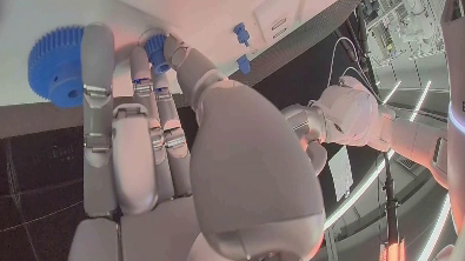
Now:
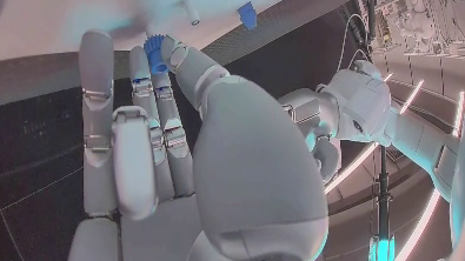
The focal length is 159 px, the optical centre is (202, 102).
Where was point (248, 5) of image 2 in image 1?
[244, 57]
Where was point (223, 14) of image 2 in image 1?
[225, 66]
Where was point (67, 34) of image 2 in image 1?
[132, 86]
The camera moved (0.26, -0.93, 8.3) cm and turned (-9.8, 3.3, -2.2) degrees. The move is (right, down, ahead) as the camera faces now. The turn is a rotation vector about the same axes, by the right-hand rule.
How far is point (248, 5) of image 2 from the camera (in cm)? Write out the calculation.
In image 1: (244, 57)
Lens distortion: too large to triangulate
Depth by eye: about 18.3 cm
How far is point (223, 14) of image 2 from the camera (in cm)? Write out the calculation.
In image 1: (225, 66)
Lens distortion: too large to triangulate
Depth by eye: about 19.0 cm
